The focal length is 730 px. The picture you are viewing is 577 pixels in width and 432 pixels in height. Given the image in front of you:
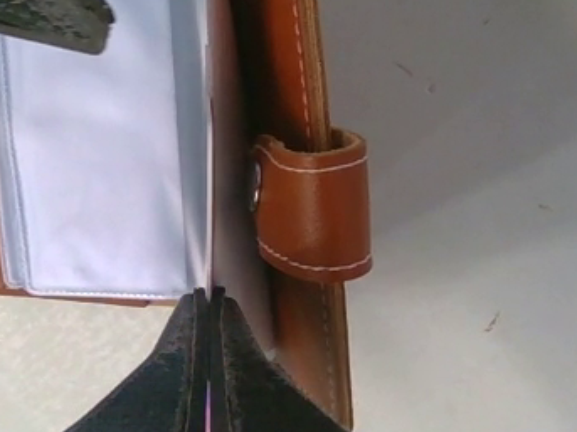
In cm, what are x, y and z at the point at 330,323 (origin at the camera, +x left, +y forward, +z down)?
(-0.7, 13.0, 1.9)

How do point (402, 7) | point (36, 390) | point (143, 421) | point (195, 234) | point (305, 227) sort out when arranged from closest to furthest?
point (143, 421), point (305, 227), point (402, 7), point (195, 234), point (36, 390)

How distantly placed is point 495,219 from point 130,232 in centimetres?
10.2

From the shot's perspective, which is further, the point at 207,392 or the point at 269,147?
the point at 269,147

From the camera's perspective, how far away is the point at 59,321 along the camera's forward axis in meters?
0.229

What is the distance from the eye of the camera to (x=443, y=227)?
0.194 m

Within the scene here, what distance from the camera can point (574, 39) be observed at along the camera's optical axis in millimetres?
176

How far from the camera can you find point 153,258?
21.3cm

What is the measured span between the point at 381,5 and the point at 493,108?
3.7 centimetres

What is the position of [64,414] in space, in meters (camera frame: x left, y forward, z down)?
(0.076, 0.238, 0.067)

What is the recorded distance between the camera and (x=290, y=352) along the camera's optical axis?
0.474 feet

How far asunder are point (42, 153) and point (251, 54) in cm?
10.2

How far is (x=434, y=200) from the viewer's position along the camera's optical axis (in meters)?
0.192

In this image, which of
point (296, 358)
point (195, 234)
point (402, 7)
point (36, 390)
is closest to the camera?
point (296, 358)

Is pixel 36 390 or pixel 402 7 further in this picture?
pixel 36 390

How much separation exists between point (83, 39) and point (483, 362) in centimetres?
13.2

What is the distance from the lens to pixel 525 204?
0.616ft

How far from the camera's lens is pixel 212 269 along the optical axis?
0.438 ft

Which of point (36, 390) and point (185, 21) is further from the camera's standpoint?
point (36, 390)

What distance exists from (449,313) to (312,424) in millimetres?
123

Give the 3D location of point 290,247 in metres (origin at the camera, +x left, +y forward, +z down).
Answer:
(0.000, 0.123, 0.005)

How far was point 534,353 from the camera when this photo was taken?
197 mm

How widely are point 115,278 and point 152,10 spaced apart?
0.080 meters
